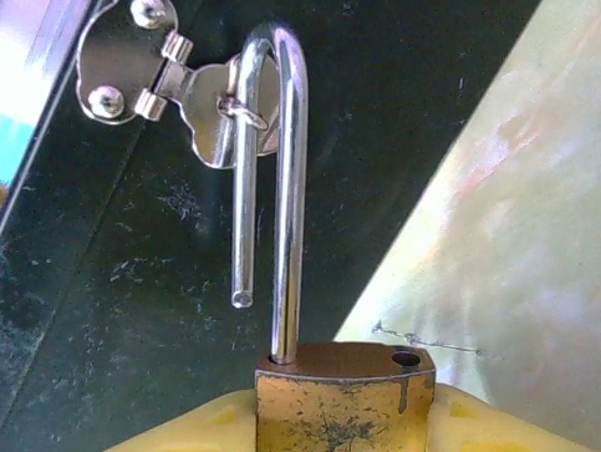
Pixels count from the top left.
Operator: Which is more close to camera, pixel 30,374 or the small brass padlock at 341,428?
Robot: the small brass padlock at 341,428
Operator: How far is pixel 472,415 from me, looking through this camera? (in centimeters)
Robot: approx. 7.7 cm
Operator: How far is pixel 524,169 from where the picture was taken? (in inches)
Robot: approx. 4.1 in
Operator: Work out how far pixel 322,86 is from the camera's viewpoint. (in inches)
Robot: approx. 4.2 in
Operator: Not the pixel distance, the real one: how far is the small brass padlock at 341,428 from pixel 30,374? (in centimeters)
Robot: approx. 7.6 cm
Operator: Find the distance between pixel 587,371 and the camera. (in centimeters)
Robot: approx. 8.2 cm
